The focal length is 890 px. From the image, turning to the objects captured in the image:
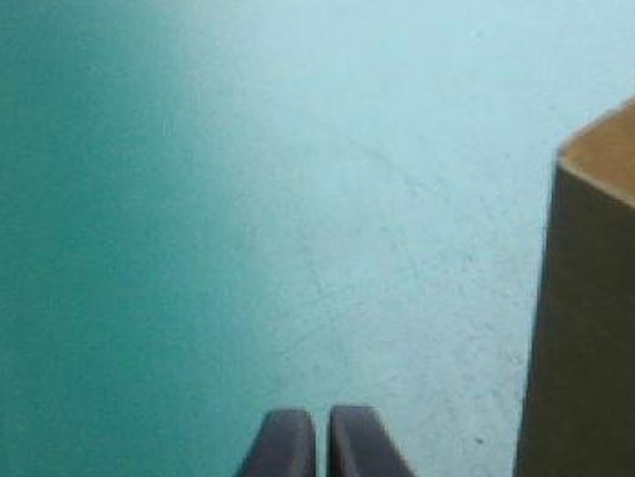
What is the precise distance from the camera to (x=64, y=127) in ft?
1.747

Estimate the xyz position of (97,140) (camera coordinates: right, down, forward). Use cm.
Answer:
(-12.8, -5.7, 52.3)

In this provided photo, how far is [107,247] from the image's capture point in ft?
1.554

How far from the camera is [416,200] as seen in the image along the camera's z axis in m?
0.467

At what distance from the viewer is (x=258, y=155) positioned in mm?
500

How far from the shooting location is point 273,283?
0.446 meters

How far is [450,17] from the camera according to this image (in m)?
0.547

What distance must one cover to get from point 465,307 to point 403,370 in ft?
0.146

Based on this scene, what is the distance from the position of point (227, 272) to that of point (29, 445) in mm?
123

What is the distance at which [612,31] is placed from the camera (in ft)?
1.713

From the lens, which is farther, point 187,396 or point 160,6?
point 160,6

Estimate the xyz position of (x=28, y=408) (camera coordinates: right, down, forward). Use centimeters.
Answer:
(-13.5, 8.0, 42.1)

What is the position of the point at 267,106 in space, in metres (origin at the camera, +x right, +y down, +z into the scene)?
(-0.029, -0.077, 0.522)

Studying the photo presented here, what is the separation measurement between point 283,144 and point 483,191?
0.377 feet

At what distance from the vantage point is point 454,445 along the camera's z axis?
385 millimetres

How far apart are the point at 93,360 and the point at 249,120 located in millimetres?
167

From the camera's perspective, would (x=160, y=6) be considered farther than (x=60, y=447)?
Yes

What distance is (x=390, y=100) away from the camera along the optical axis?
0.512 m

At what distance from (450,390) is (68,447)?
0.571 feet

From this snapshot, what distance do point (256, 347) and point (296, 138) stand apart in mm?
134
